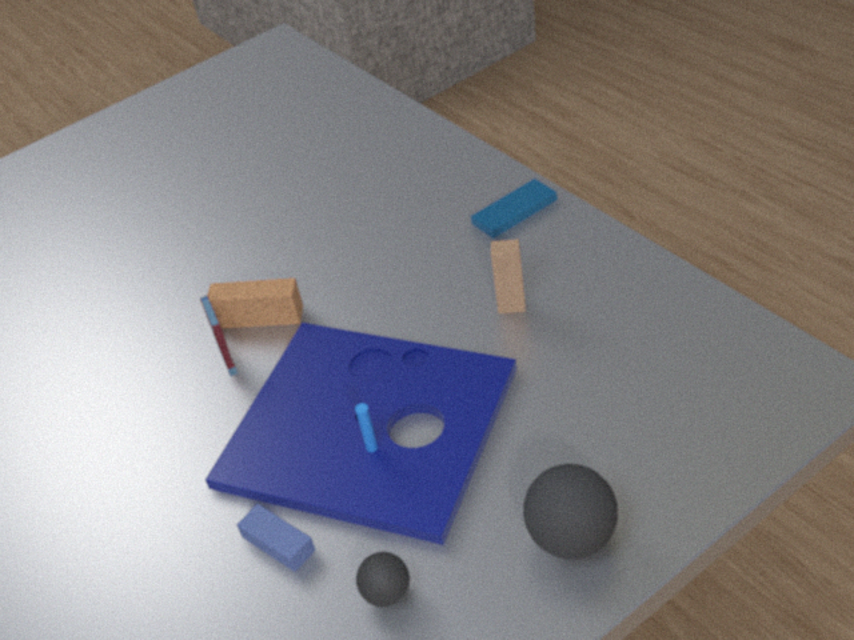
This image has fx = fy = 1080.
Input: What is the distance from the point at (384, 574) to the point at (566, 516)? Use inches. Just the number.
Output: 5
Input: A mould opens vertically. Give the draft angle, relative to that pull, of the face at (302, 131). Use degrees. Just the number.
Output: 90
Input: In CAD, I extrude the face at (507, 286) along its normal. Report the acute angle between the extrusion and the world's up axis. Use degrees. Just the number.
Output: 90
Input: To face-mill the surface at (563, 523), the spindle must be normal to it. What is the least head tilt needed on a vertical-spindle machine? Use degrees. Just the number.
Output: 51
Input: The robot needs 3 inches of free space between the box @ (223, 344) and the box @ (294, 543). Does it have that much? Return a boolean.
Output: true
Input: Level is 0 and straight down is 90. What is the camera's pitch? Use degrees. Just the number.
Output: 43
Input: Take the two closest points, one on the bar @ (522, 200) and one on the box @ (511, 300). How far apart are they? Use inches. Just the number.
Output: 4
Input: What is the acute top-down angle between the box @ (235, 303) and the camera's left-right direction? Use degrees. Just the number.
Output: 3
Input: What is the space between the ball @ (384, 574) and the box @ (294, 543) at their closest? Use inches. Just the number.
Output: 2
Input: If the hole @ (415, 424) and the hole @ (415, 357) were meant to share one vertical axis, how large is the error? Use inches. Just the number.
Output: 3
